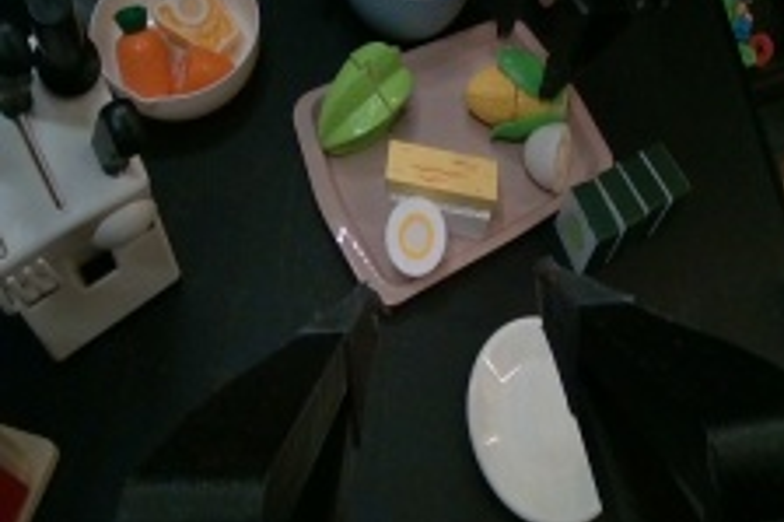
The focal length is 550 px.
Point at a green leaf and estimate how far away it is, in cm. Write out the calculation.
Location: (365, 96)
Endpoints: (333, 79), (392, 121)
Size in the image = sqrt((392 - 333)**2 + (121 - 79)**2) = 72 px
Physical size ~ 4.9 cm
Depth = focal length * physical size / size in the image = 550 * 4.9 / 72 = 37.4 cm
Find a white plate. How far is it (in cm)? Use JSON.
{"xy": [544, 418], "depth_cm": 34.4}
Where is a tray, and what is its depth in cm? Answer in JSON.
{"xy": [355, 194], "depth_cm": 39.2}
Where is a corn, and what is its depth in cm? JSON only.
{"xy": [512, 103], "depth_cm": 42.2}
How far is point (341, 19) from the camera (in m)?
0.467
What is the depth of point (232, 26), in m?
0.418
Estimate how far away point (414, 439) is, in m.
0.331
